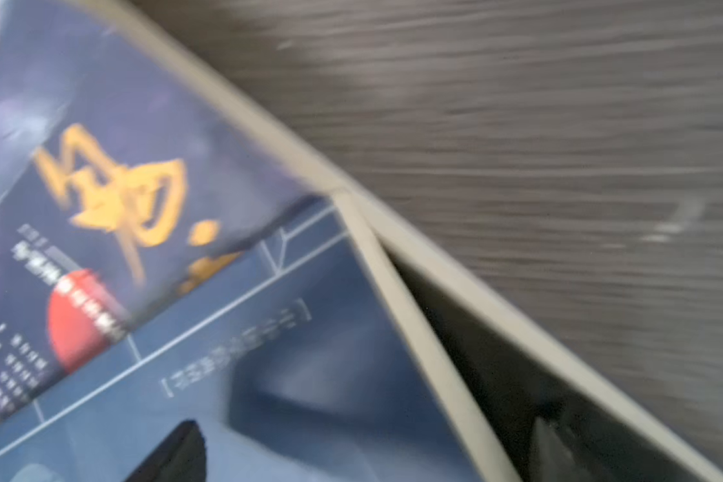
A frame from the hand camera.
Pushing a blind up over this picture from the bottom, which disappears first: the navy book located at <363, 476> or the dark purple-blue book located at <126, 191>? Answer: the navy book
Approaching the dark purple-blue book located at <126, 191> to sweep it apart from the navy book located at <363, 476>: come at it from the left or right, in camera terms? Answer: right
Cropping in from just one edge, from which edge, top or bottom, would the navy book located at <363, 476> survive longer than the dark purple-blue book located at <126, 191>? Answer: top
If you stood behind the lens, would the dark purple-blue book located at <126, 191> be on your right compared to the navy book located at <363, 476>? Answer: no
